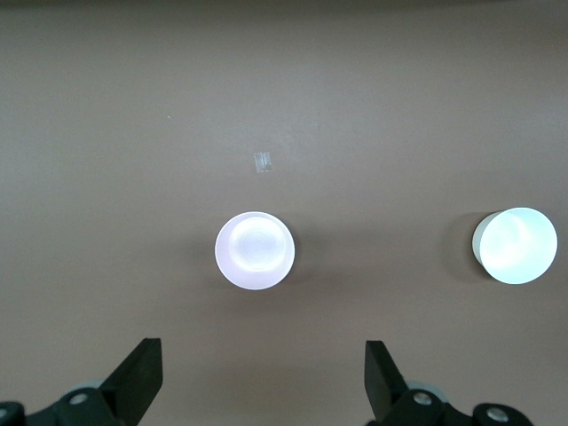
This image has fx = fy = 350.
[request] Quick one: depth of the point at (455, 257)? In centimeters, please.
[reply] 56.1 centimeters
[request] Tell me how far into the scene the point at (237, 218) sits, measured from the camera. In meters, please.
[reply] 0.531 meters
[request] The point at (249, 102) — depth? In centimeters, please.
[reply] 53.4 centimeters
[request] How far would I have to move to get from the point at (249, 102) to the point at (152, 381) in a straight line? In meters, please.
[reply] 0.464 meters
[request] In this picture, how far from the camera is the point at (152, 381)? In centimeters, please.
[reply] 13.9 centimeters
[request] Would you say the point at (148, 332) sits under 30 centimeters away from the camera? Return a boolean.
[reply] false
